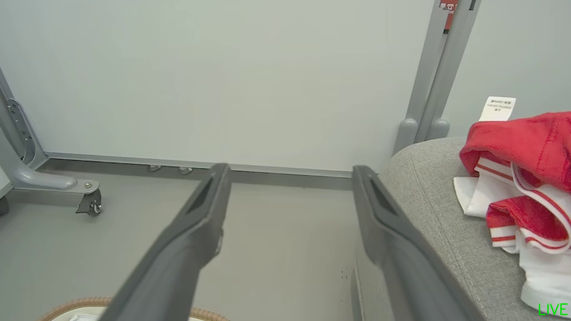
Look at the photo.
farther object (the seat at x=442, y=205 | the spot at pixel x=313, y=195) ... the spot at pixel x=313, y=195
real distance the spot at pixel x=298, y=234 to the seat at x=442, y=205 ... 45.5 cm
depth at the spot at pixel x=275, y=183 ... 89.7 cm
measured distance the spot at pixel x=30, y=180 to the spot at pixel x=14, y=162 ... 5.8 cm
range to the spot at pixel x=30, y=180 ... 75.3 cm
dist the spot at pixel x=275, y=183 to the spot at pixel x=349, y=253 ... 30.6 cm
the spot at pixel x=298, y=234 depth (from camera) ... 74.0 cm
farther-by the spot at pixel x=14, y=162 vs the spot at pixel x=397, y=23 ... 13.4 cm
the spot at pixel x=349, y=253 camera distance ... 69.2 cm
